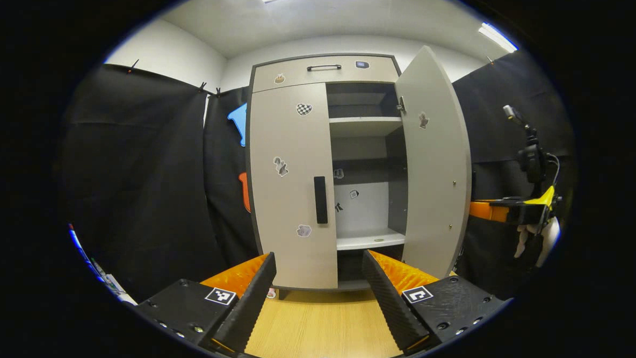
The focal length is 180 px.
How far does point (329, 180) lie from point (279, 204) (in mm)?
172

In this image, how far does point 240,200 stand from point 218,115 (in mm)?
700

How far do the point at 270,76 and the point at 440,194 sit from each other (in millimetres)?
651

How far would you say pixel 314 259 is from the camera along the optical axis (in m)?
0.509

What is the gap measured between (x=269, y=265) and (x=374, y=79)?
61.3 cm

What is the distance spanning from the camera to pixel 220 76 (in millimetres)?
1196

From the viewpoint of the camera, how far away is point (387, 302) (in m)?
0.071

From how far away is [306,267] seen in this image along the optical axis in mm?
514

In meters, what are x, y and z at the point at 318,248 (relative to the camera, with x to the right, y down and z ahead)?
(0.000, 0.251, 0.506)

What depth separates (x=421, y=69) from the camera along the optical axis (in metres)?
0.262

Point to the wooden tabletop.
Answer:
[324, 328]

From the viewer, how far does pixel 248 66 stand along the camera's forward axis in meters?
1.203

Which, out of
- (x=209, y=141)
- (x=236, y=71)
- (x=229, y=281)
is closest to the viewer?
(x=229, y=281)

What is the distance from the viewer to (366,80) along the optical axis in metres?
0.465

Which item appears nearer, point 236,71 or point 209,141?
point 209,141

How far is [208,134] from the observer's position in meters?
0.992

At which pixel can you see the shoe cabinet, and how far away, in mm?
[324, 70], 475 mm

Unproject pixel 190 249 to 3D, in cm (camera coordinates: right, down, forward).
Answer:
(-77.2, 47.4, 74.0)

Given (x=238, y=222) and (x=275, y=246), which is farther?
(x=238, y=222)
